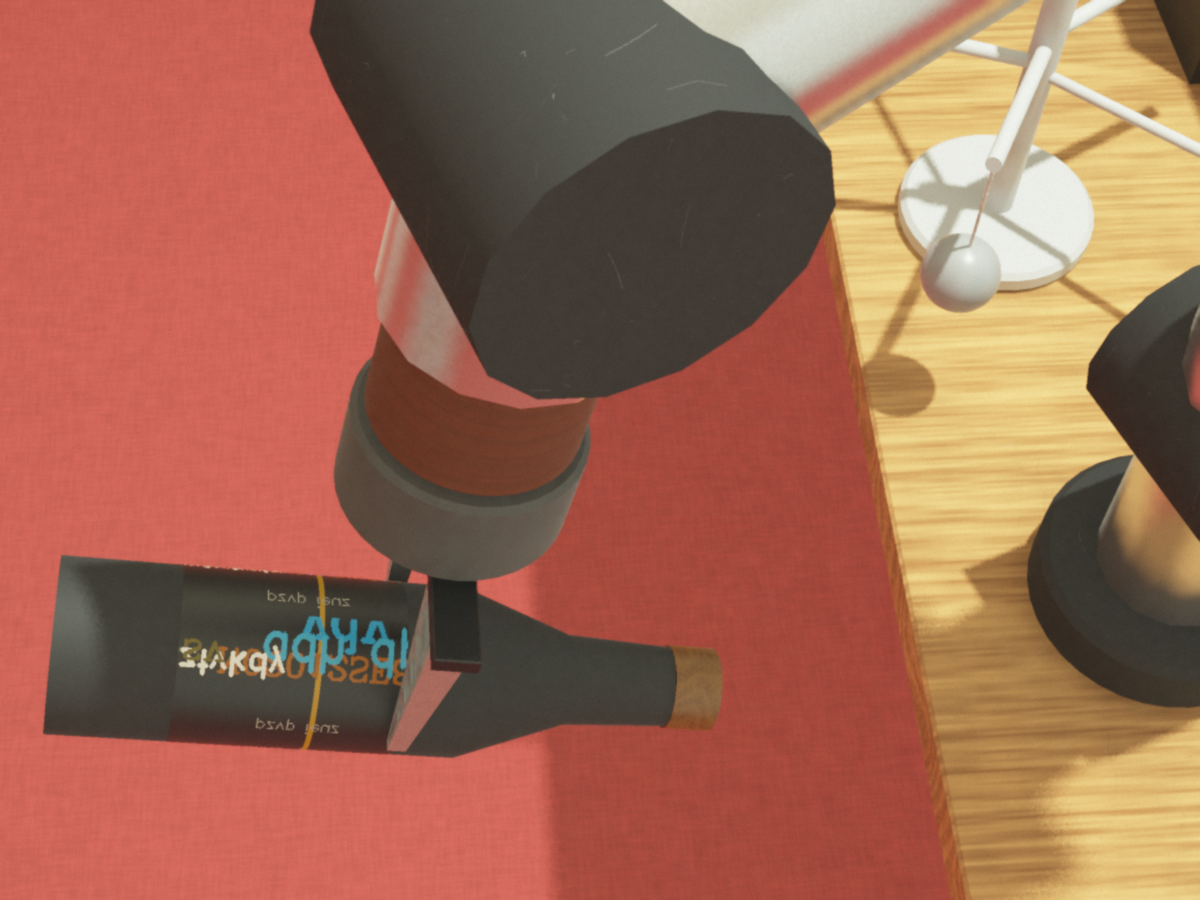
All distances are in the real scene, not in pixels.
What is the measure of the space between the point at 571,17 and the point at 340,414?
1.48 m

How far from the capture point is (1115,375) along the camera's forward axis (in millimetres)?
845

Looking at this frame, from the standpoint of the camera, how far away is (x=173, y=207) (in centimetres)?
204.9

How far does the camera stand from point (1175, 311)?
0.82m

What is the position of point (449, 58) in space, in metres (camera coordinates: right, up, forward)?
(-0.035, 0.091, 0.455)

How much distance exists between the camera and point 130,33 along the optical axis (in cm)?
219.1

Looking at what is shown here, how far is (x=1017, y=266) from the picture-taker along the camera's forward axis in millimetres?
1071

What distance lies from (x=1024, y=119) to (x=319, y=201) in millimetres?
1157

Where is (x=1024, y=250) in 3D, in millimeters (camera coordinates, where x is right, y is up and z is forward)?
(235, 110, 1078)

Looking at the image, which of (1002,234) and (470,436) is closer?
(470,436)

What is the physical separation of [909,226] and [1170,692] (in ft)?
1.01

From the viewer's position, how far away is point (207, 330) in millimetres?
1959

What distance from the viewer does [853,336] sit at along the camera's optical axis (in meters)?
1.06

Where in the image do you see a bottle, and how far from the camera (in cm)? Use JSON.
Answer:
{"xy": [330, 665], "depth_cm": 64.5}

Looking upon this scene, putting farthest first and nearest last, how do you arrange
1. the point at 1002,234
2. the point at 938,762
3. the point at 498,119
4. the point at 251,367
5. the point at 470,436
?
the point at 251,367 > the point at 1002,234 > the point at 938,762 > the point at 470,436 > the point at 498,119

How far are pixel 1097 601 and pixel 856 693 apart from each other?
842 mm

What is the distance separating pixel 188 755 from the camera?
169.6 cm

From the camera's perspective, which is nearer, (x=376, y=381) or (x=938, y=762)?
(x=376, y=381)
